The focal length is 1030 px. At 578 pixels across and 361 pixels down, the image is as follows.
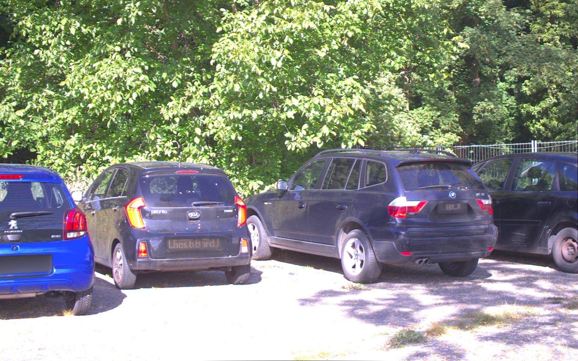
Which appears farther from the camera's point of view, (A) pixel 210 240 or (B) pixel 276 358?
(A) pixel 210 240

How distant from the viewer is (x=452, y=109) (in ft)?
119

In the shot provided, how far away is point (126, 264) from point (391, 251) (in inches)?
124

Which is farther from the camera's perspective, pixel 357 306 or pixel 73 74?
pixel 73 74

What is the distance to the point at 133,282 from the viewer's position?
1175 cm

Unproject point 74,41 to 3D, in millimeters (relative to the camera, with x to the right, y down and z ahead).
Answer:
(-4261, -2698, 20716)

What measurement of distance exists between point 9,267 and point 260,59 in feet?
31.1

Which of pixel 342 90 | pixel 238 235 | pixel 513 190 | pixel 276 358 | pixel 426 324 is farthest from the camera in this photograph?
pixel 342 90

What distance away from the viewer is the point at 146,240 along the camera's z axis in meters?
11.6

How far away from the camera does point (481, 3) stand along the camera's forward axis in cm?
3792

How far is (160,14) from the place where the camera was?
20611 millimetres

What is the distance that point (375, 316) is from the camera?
1045 centimetres

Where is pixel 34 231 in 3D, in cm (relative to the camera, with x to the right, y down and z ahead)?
(-236, 51, 966)

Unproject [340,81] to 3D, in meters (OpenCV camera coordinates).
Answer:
(1.06, -1.86, 20.21)

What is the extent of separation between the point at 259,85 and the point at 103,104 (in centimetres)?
334

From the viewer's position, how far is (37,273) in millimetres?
9513

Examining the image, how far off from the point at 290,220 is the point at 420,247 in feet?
8.66

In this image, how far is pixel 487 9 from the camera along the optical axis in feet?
126

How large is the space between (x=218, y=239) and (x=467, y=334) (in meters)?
3.52

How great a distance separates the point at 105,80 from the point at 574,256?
33.4ft

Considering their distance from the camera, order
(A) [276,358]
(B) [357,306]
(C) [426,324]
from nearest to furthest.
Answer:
(A) [276,358] → (C) [426,324] → (B) [357,306]

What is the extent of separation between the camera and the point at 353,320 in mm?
10215

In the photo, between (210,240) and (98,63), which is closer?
(210,240)
